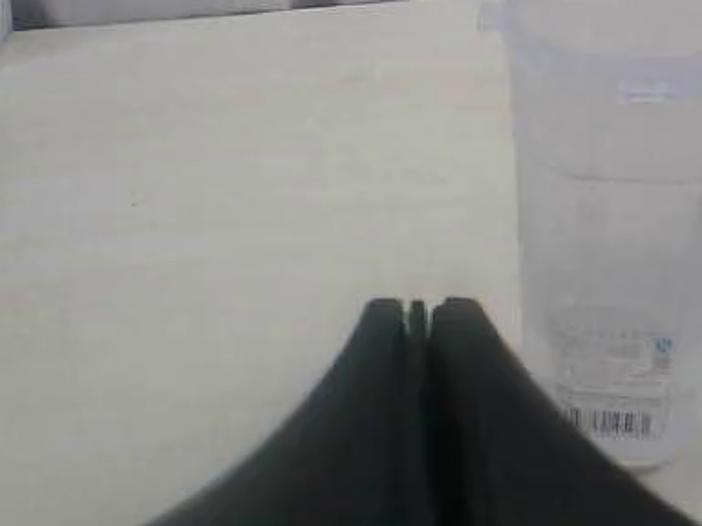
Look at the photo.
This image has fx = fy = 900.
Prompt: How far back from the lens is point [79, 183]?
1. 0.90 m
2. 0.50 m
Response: 2

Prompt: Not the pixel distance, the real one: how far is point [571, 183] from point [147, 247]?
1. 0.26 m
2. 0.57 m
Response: 1

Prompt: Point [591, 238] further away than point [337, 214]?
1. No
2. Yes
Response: 1

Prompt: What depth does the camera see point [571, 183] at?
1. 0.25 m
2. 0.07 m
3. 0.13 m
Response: 1

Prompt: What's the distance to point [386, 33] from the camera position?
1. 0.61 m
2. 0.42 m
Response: 1

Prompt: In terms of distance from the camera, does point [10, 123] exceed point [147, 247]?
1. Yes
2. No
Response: 1

